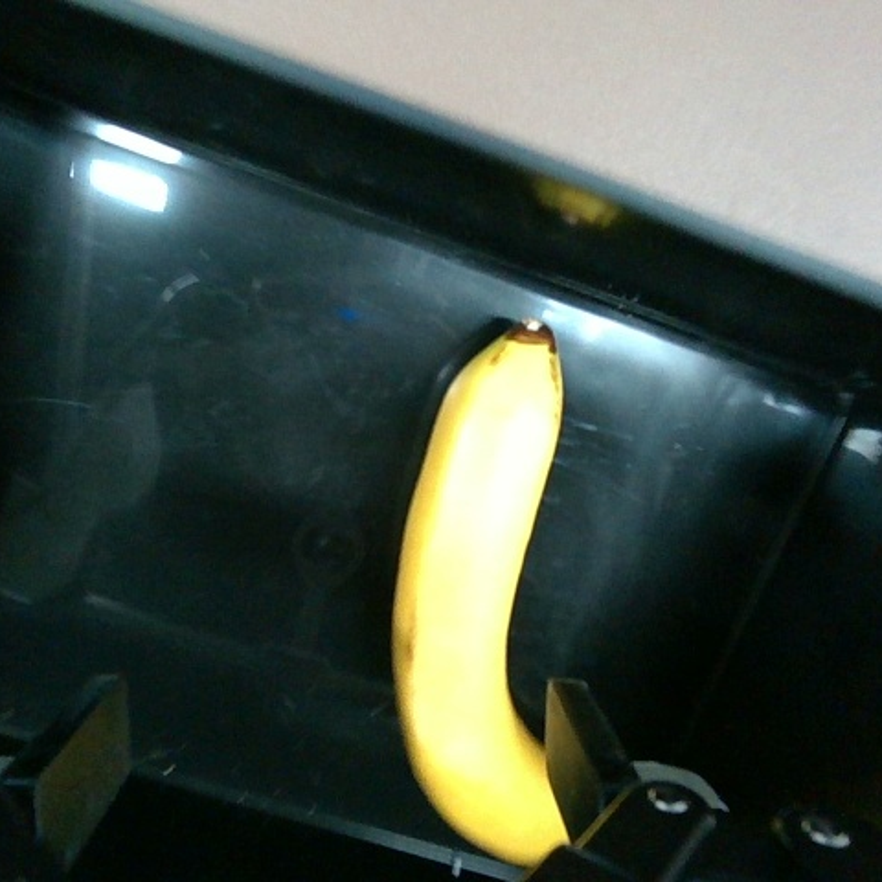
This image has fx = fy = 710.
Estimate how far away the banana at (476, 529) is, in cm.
23.1
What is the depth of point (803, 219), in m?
0.23
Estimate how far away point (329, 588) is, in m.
0.25
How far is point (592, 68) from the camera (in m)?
0.22
